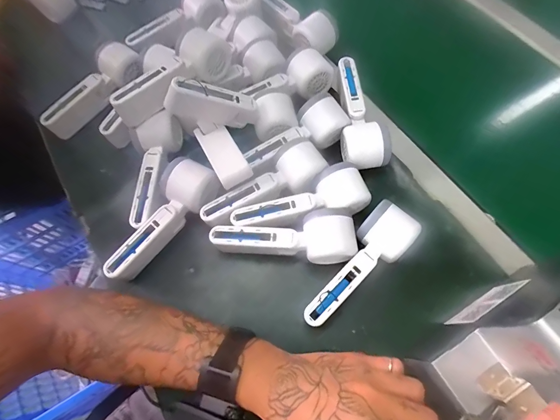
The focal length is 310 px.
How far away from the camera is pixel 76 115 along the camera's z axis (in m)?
0.450

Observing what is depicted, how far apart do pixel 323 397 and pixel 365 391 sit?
3.4 centimetres

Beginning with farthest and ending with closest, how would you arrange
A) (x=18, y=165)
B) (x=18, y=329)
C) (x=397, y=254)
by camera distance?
(x=18, y=165), (x=397, y=254), (x=18, y=329)

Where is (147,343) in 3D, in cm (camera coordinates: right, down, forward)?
(-12.2, 12.3, 28.5)

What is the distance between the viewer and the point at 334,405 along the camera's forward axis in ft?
0.791

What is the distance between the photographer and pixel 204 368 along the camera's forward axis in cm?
27.0

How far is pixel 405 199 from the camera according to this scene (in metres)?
0.411

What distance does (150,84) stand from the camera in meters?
0.376

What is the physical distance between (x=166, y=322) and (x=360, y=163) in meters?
0.290

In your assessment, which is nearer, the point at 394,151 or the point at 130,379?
the point at 130,379

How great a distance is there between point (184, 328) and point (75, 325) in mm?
99

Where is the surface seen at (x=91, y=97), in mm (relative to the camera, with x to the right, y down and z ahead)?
(-265, -159, 434)

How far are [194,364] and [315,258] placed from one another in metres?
0.161

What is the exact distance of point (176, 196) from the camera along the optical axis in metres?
0.383

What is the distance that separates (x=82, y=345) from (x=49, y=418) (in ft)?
1.611

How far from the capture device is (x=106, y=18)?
23.61 inches

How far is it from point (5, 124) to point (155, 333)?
373 mm

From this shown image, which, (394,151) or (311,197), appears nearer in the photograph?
(311,197)

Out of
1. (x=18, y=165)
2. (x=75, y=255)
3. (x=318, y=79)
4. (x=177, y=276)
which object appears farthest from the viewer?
(x=75, y=255)

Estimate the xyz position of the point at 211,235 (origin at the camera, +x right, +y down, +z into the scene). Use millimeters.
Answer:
(-80, 29, 360)

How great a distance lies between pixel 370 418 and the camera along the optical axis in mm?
234

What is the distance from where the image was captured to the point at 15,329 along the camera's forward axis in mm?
270

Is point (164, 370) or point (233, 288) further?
point (233, 288)
